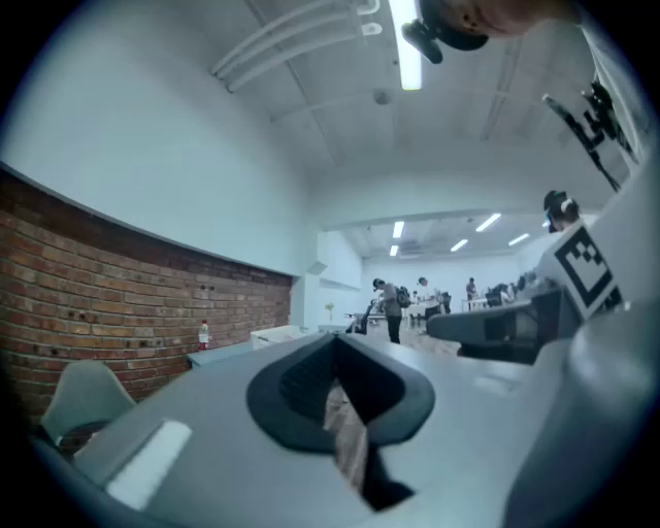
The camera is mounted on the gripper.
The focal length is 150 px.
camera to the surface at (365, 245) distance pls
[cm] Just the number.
575.0

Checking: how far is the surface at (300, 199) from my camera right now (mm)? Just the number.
2044

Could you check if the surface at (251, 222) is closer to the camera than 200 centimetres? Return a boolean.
true

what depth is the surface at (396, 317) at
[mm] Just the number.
2594

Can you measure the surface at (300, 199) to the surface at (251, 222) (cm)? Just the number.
102.1

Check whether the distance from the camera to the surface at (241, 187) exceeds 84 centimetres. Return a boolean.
true

